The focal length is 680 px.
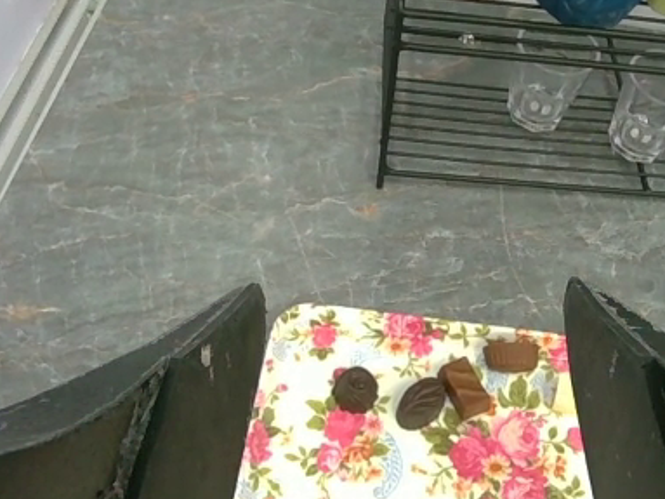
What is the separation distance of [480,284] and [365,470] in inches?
6.01

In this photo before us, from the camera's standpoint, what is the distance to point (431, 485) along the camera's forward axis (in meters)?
0.404

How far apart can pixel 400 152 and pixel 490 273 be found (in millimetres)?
125

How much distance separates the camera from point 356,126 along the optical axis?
1.823 feet

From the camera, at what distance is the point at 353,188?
522 millimetres

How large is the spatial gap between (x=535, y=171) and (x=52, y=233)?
0.360m

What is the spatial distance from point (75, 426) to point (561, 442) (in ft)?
1.286

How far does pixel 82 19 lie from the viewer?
0.633 m

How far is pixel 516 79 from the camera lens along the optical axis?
0.526 meters

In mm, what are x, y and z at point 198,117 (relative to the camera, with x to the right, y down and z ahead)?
(-105, -106, 557)

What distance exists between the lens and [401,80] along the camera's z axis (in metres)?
0.581

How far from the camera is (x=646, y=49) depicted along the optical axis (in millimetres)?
486

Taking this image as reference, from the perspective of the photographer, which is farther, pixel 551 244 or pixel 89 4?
pixel 89 4

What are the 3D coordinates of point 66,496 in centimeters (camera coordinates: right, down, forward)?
(-2.5, 2.4, 7.0)

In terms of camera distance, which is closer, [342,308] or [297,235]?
[342,308]

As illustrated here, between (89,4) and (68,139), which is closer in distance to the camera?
(68,139)

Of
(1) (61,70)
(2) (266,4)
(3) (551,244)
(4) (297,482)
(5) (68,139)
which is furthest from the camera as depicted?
(2) (266,4)

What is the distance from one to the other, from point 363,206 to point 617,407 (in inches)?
16.22

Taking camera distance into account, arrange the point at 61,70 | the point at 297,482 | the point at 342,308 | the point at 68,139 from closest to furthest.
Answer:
the point at 297,482, the point at 342,308, the point at 68,139, the point at 61,70

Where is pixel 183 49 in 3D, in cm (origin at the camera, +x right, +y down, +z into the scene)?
(-12.7, -17.2, 59.8)

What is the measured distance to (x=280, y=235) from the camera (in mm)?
499

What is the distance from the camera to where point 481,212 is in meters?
0.511

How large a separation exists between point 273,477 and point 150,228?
0.198 meters
